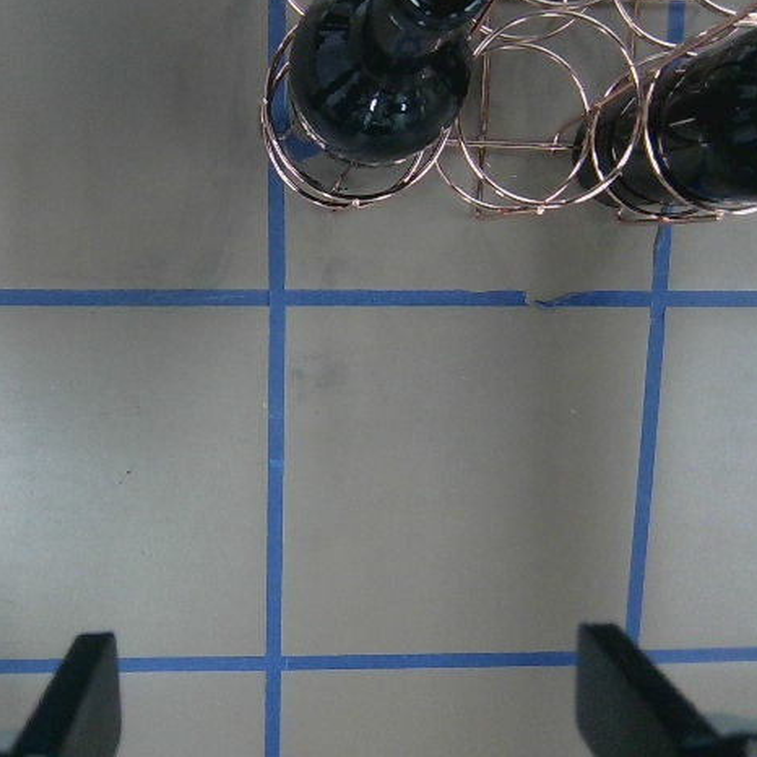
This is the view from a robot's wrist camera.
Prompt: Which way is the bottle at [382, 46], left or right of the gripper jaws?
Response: From what I can see, right.

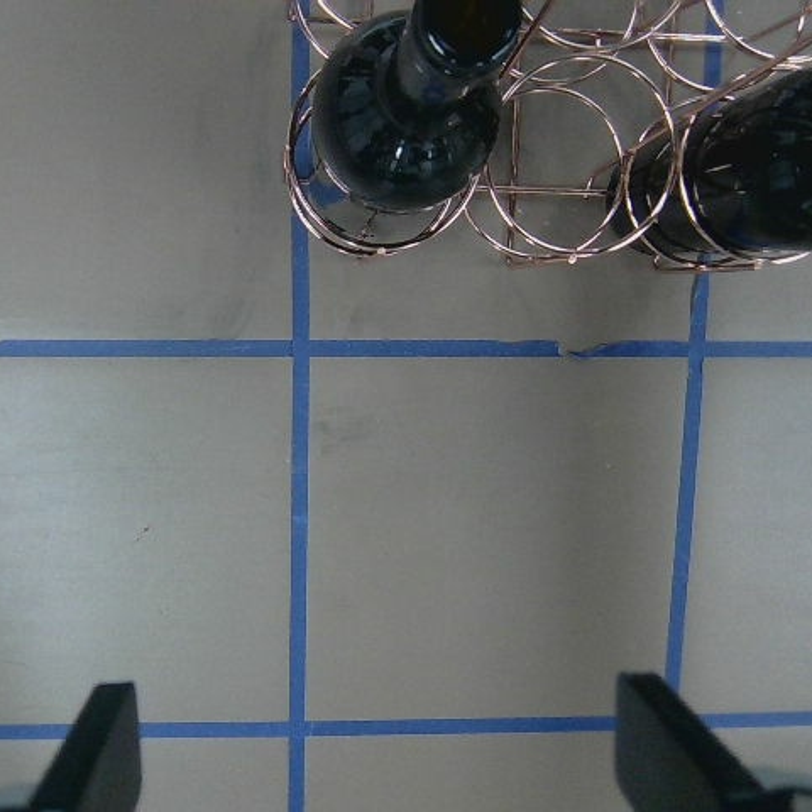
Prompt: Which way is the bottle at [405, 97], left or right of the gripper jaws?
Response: From what I can see, right.

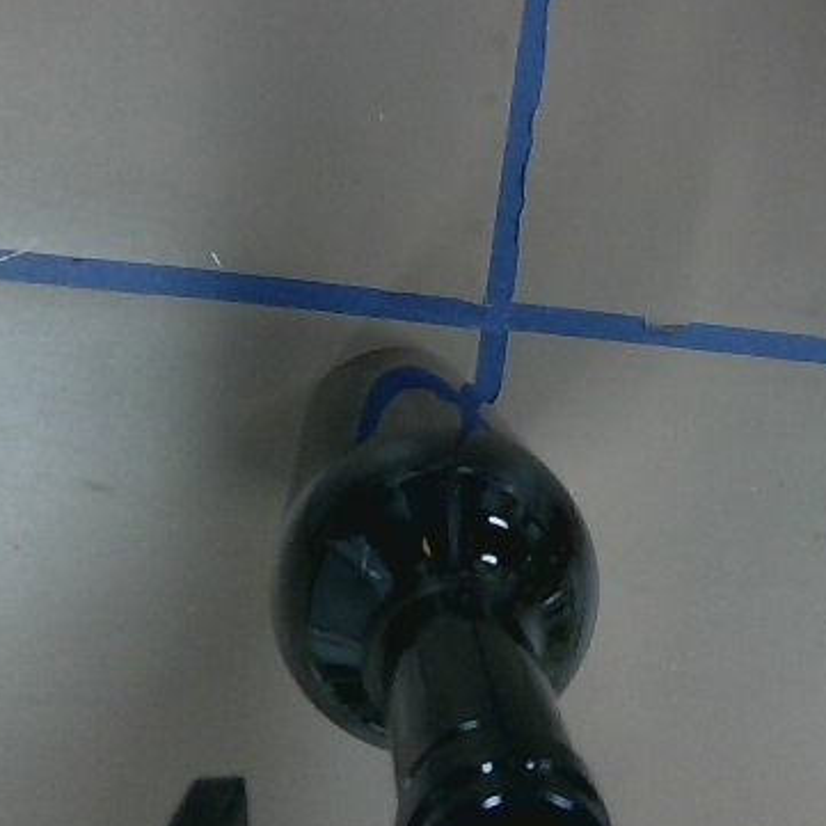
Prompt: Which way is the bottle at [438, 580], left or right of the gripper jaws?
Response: From what I can see, left.

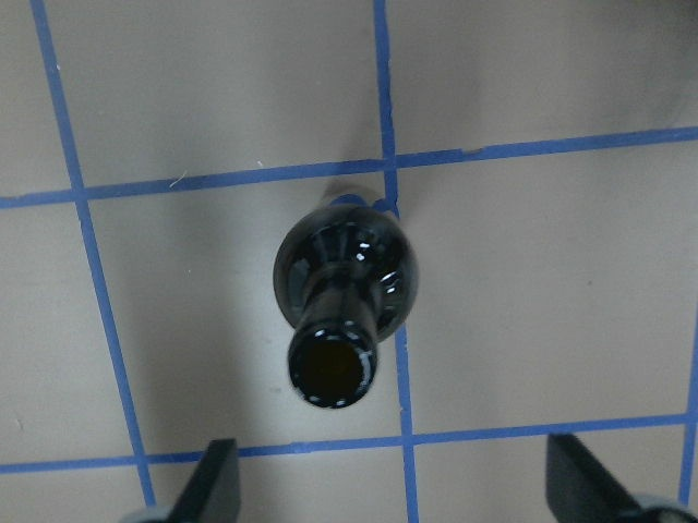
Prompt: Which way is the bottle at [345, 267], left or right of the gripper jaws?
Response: From what I can see, left.

